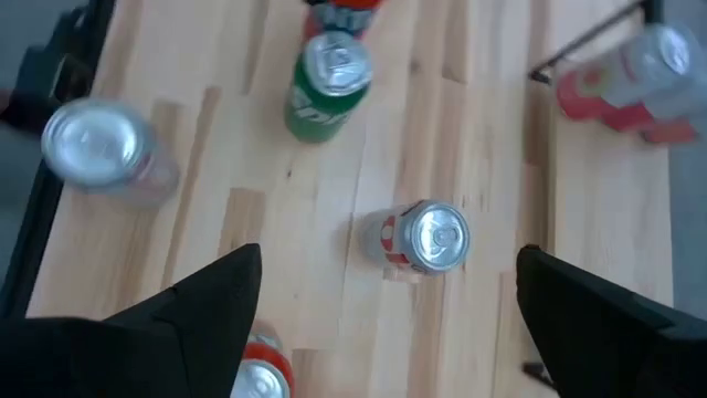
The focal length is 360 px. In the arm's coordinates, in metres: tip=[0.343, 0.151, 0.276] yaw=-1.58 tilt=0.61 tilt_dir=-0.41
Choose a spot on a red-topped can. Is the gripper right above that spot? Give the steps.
Red-topped can: at (260, 379)
Where the gripper would land: (297, 268)
Gap right in the image ~ -0.034 m
Gap up in the image ~ -0.073 m
Image right, in the arm's axes = (cos(yaw), sin(yaw)) = (cos(-1.58), sin(-1.58)) = (-0.009, -1.000)
Image up, in the arm's axes = (-sin(yaw), cos(yaw)) = (1.000, -0.009)
Move = gap right * image right + gap up * image up = -0.034 * (-0.009, -1.000) + (-0.073) * (1.000, -0.009) = (-0.073, 0.035) m
Goal = tip + move = (0.343, 0.151) + (-0.073, 0.035) = (0.270, 0.186) m
Distance to move = sqrt((-0.073)**2 + 0.035**2) = 0.081 m
Lined up (within 0.02 m)? 0.081 >= 0.02, so no
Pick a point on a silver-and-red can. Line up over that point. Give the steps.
Silver-and-red can: at (425, 239)
Where the gripper would land: (297, 268)
Gap right in the image ~ 0.090 m
Gap up in the image ~ 0.023 m
Image right, in the arm's axes = (cos(yaw), sin(yaw)) = (cos(-1.58), sin(-1.58)) = (-0.009, -1.000)
Image up, in the arm's axes = (-sin(yaw), cos(yaw)) = (1.000, -0.009)
Move = gap right * image right + gap up * image up = 0.090 * (-0.009, -1.000) + 0.023 * (1.000, -0.009) = (0.022, -0.090) m
Goal = tip + move = (0.343, 0.151) + (0.022, -0.090) = (0.365, 0.061) m
Distance to move = sqrt(0.022**2 + (-0.090)**2) = 0.093 m
Lined up to begin with (within 0.02 m)? 0.093 >= 0.02, so no
